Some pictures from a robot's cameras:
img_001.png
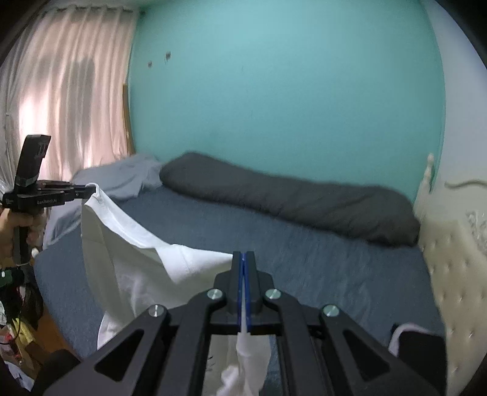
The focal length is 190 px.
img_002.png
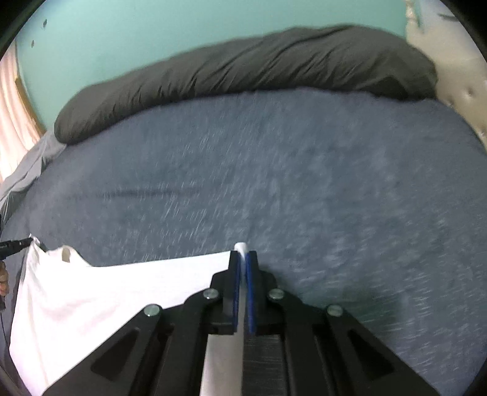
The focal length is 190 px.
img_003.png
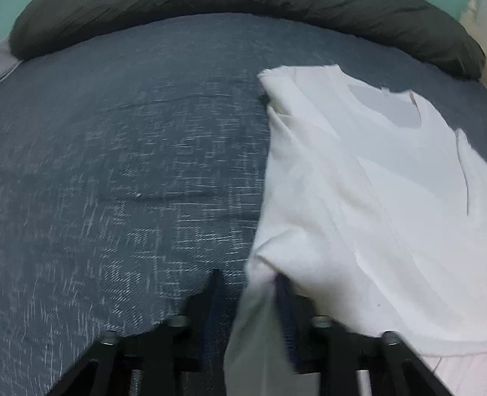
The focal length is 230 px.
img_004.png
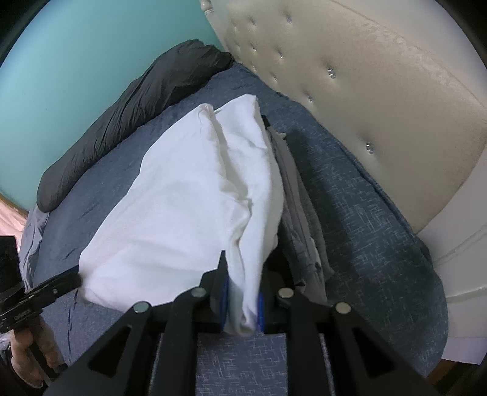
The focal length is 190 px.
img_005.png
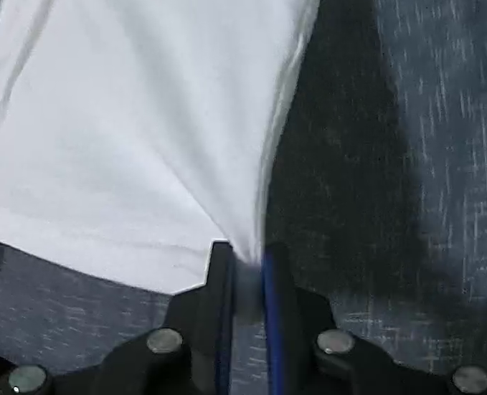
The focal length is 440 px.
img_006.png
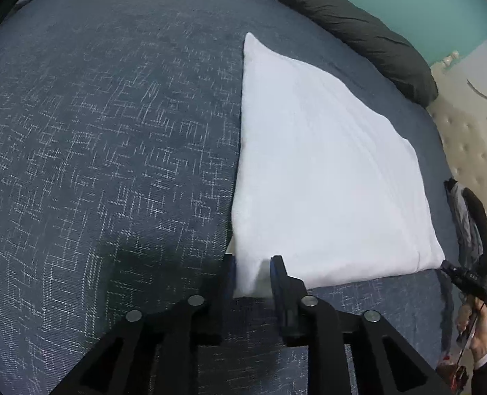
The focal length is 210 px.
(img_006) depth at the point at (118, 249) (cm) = 10.0
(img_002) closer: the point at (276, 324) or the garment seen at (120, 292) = point at (276, 324)
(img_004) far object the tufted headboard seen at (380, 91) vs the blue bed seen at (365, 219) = blue bed
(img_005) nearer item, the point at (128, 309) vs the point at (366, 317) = point at (366, 317)
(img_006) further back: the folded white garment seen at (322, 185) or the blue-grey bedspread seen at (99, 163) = folded white garment
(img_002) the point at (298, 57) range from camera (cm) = 41.2
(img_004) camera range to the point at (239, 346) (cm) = 20.5
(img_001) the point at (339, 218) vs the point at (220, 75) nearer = point at (339, 218)
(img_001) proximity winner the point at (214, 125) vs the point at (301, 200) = point at (301, 200)
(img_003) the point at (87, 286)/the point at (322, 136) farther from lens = point at (322, 136)
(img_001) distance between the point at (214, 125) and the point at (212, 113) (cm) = 10.4
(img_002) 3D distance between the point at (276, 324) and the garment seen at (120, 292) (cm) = 20.7
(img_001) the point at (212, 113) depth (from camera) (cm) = 130.9
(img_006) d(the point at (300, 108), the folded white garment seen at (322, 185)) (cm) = 8.9
